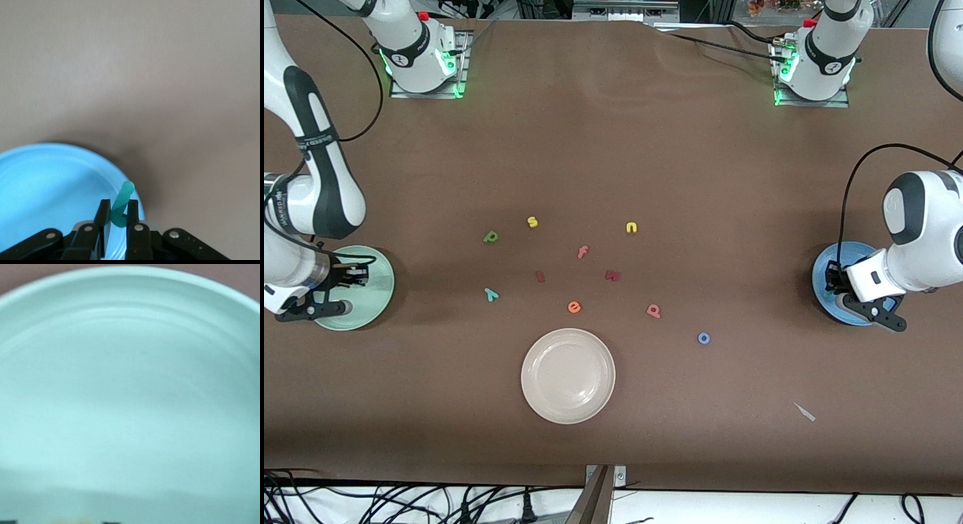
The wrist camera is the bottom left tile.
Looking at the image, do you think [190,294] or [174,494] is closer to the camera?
[190,294]

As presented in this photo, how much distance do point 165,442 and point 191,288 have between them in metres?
0.070

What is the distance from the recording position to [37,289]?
160mm

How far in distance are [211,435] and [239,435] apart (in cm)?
1.3

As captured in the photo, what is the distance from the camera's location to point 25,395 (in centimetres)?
18.9

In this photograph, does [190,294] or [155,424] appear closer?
[190,294]

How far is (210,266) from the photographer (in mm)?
190

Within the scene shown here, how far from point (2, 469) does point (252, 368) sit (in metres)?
0.118

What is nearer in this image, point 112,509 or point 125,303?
point 125,303

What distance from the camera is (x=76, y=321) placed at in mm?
181

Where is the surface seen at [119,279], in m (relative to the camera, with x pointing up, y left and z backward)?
(0.043, 0.004, -0.167)

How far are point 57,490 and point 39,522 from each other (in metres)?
0.018

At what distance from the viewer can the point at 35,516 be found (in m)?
0.205

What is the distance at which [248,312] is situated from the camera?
0.574ft

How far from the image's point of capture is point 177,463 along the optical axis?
0.681 feet

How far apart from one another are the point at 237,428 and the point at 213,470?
23 mm

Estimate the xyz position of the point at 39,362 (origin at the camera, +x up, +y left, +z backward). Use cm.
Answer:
(1.3, 3.8, -18.6)

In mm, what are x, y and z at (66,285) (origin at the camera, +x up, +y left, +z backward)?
(40, 24, -163)

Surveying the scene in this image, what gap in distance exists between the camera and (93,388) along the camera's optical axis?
0.193 meters

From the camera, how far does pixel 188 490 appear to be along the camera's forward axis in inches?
8.34

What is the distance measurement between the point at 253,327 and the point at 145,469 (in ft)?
0.256
